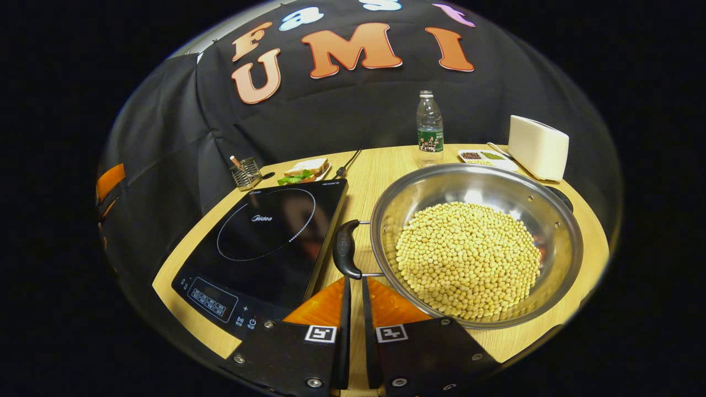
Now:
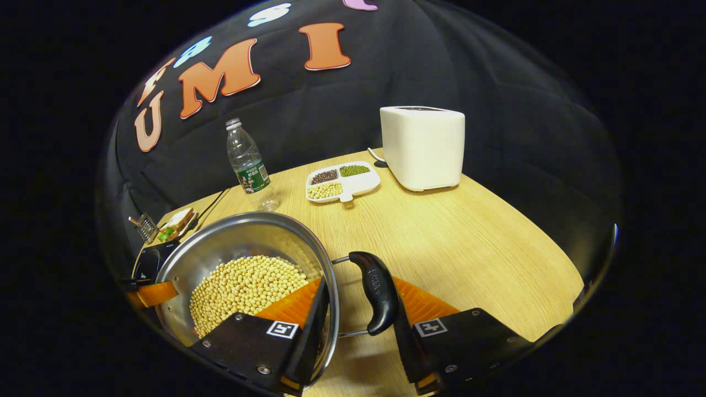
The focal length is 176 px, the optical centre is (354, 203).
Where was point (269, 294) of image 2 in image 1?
[488, 220]
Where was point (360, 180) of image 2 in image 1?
[503, 163]
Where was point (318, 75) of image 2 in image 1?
[449, 73]
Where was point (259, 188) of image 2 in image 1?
[439, 150]
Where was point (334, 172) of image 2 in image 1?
[476, 154]
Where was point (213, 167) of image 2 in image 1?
[343, 129]
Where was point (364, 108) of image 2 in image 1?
[484, 109]
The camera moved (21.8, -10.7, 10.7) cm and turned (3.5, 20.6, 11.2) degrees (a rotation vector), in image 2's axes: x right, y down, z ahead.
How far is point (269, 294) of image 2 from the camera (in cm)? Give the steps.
Same point in image 1: (488, 220)
Lens distortion: too large to triangulate
Depth ≈ 16.0 cm
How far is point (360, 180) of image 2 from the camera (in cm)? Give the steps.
Same point in image 1: (503, 163)
Lens distortion: too large to triangulate
Depth ≈ 36.7 cm
